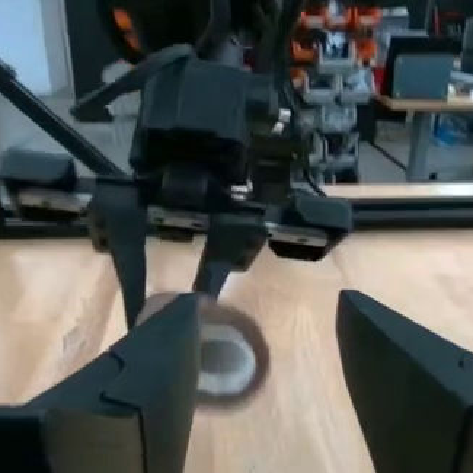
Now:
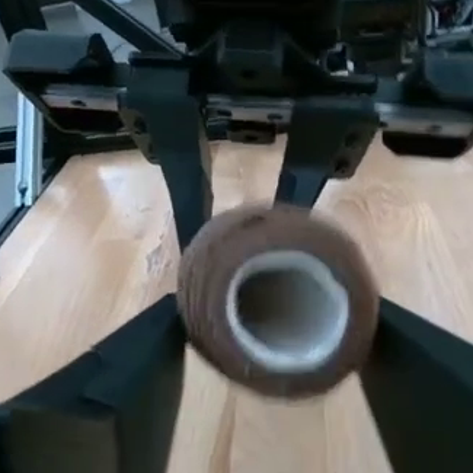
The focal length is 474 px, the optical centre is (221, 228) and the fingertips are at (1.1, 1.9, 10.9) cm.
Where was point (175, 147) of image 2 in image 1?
[125, 242]
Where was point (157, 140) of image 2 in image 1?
[113, 236]
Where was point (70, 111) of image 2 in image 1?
[37, 208]
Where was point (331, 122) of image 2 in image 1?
[236, 232]
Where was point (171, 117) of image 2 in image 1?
[124, 220]
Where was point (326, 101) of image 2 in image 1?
[233, 217]
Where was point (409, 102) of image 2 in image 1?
[286, 222]
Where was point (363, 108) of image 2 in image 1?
[257, 224]
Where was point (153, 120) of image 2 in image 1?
[111, 221]
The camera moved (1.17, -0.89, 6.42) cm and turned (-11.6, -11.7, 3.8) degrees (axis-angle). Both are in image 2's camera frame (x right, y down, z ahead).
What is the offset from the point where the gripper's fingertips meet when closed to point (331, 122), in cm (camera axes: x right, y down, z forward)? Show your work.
In image 1: (236, 232)
Lens distortion: too large to triangulate
Depth ~ 16.5 cm
Right of the camera = (x - centre x) * depth / focal length = (331 - 221) * 16.5 / 474 = 3.8 cm
Down from the camera = (y - centre y) * depth / focal length = (122 - 228) * 16.5 / 474 = -3.7 cm
From the fingertips = (right, down, depth) - fingertips = (3.8, -3.7, 16.5) - (1.1, 1.9, 10.9) = (2.7, -5.6, 5.6) cm
Between the fingers? no
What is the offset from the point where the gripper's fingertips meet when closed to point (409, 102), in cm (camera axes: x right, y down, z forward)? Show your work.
In image 1: (286, 222)
Lens distortion: small, but the shift is too small to rely on once the turn is undone
Depth ~ 17.2 cm
Right of the camera = (x - centre x) * depth / focal length = (409 - 221) * 17.2 / 474 = 6.8 cm
Down from the camera = (y - centre y) * depth / focal length = (102 - 228) * 17.2 / 474 = -4.6 cm
From the fingertips = (right, down, depth) - fingertips = (6.8, -4.6, 17.2) - (1.1, 1.9, 10.9) = (5.7, -6.5, 6.3) cm
Between the fingers? no
